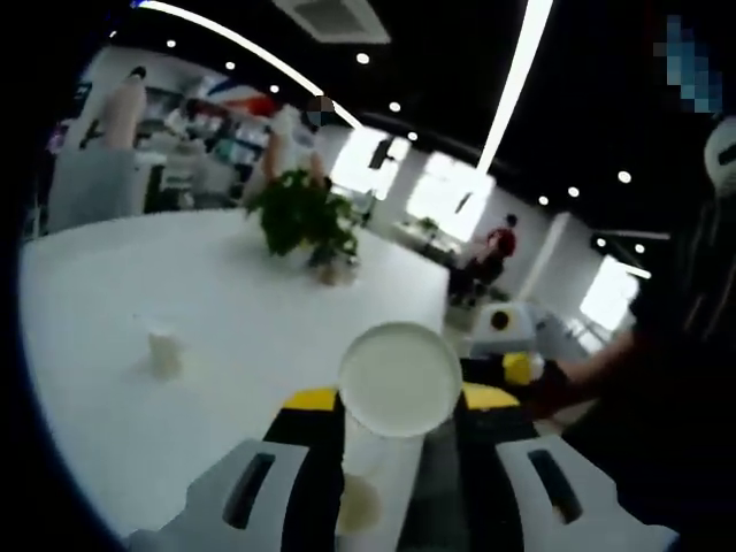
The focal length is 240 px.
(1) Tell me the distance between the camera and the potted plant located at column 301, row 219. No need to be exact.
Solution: About 652 millimetres.
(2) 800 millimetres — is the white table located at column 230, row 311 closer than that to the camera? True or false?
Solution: True.
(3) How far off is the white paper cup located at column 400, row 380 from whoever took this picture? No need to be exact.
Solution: About 96 millimetres.
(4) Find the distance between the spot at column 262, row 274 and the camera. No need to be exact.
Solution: About 670 millimetres.
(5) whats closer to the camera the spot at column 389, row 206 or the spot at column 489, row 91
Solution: The spot at column 489, row 91.
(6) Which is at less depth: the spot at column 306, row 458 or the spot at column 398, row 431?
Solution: The spot at column 306, row 458.
